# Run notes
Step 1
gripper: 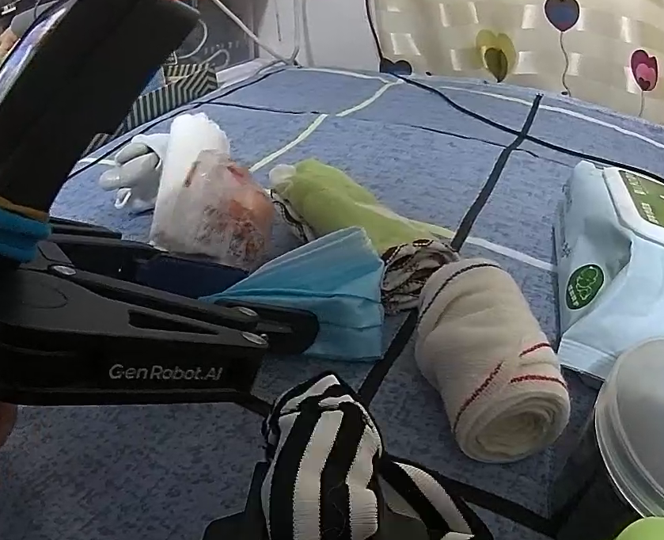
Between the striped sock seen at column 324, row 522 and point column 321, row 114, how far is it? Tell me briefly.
Just about 39.1 centimetres.
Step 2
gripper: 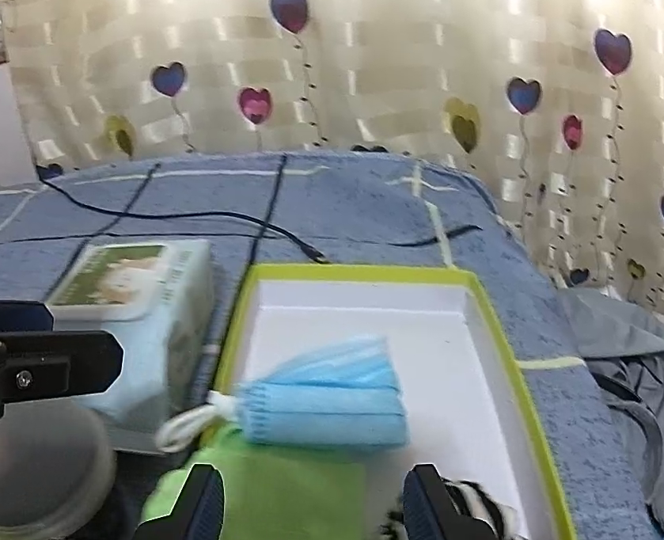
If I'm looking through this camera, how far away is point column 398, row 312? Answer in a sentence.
It's roughly 31.6 centimetres from the lens.
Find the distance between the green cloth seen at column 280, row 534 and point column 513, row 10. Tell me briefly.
Around 55.3 centimetres, point to point.
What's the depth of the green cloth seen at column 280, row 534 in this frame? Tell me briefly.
Somewhere near 15.0 centimetres.
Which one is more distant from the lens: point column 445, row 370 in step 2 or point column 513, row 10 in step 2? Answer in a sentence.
Point column 513, row 10 in step 2 is further away.
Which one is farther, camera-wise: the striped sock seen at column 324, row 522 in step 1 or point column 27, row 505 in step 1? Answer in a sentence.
Point column 27, row 505 in step 1 is farther.
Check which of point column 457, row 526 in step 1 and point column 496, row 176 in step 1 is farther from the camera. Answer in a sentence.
Point column 496, row 176 in step 1 is the more distant one.
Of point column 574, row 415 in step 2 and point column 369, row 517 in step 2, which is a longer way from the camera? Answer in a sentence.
That would be point column 574, row 415 in step 2.
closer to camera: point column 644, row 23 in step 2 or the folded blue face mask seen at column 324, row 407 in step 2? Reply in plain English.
Closer: the folded blue face mask seen at column 324, row 407 in step 2
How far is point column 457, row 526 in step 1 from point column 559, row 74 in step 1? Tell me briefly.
Best guess: 54.6 centimetres.
